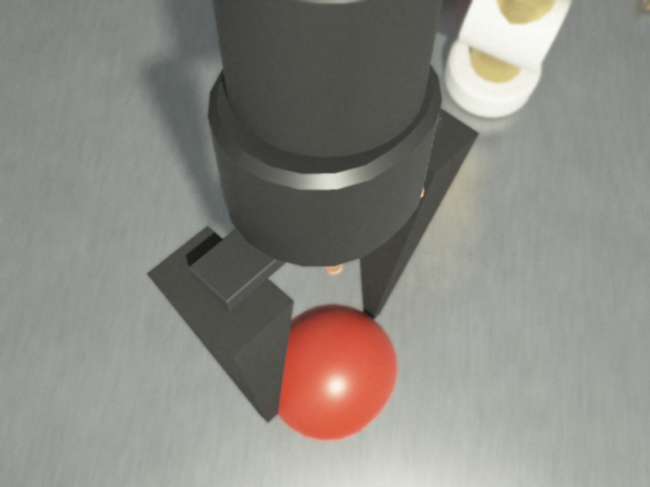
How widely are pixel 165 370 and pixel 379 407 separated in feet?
1.183

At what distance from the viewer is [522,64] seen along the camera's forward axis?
23.89 inches

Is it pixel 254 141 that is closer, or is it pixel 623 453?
pixel 254 141

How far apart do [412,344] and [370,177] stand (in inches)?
19.02

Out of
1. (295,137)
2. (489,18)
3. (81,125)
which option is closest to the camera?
(295,137)

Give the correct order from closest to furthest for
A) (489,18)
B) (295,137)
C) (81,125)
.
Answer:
1. (295,137)
2. (489,18)
3. (81,125)

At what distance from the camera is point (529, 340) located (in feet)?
2.040

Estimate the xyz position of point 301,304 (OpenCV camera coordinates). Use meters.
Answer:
(-0.021, 0.056, 0.629)

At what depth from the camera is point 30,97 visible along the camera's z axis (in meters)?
0.691

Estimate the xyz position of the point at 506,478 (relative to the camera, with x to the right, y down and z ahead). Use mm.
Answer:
(154, 199, 585)

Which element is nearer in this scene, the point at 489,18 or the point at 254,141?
the point at 254,141

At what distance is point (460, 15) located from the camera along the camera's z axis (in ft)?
2.388

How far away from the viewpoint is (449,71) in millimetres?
677

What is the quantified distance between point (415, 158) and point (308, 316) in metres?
0.143

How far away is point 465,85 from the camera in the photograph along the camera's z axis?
66.4cm

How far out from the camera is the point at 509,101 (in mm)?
661

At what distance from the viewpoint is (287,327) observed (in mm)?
198

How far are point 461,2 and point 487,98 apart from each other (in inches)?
5.47

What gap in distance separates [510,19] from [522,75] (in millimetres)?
98

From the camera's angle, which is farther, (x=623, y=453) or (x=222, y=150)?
(x=623, y=453)

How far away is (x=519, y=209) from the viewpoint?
66.1cm

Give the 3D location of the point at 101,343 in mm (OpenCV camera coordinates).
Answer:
(-199, 89, 616)

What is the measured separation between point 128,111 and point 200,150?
0.085 m
